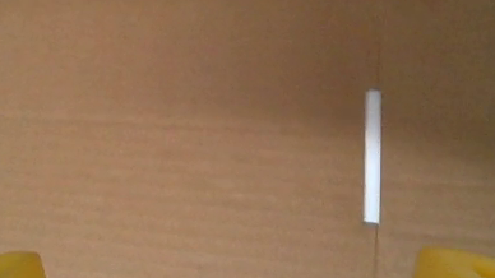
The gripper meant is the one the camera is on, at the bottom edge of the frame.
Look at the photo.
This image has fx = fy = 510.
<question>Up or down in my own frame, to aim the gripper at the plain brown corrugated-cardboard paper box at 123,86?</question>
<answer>To aim directly at the plain brown corrugated-cardboard paper box at 123,86, the end effector must shift, in its own frame, down.</answer>
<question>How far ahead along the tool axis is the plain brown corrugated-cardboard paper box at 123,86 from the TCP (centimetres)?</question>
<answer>Around 15.2 centimetres forward.</answer>
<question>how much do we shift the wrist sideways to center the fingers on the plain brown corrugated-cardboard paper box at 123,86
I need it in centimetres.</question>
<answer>For the plain brown corrugated-cardboard paper box at 123,86: 4.9 centimetres to the left.</answer>
